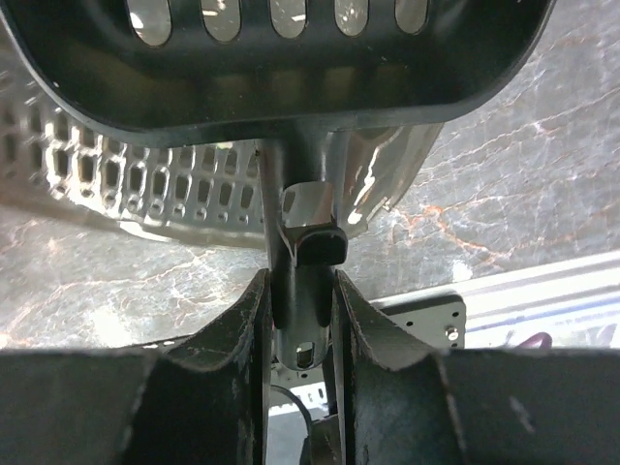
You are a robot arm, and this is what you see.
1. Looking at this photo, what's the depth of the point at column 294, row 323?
Depth: 127 mm.
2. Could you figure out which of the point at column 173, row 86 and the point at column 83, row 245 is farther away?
the point at column 83, row 245
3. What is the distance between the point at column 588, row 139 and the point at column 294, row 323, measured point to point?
Looks like 258 mm.
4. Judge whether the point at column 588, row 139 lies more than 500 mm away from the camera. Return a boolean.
false
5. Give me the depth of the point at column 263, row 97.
83 mm from the camera.
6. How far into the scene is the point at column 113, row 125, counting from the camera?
Estimated at 72 mm.
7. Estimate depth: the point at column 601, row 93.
Close to 244 mm.
